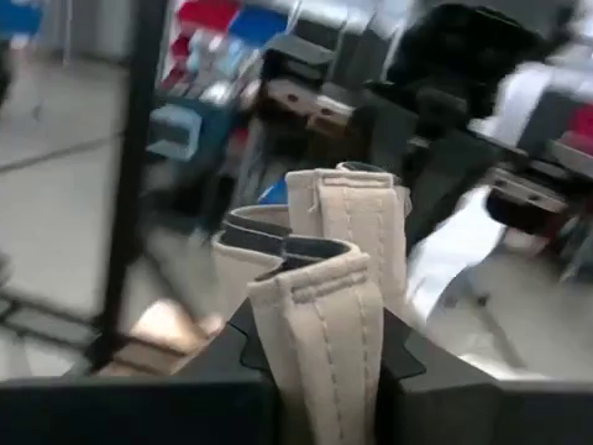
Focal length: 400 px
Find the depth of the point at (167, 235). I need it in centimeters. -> 260.9cm
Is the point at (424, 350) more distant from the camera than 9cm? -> No
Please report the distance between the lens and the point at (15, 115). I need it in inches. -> 155.2in
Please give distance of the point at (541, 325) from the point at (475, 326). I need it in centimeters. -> 68.2cm
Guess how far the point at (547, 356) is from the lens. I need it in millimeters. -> 2638mm
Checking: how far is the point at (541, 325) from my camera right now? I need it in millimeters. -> 3031mm
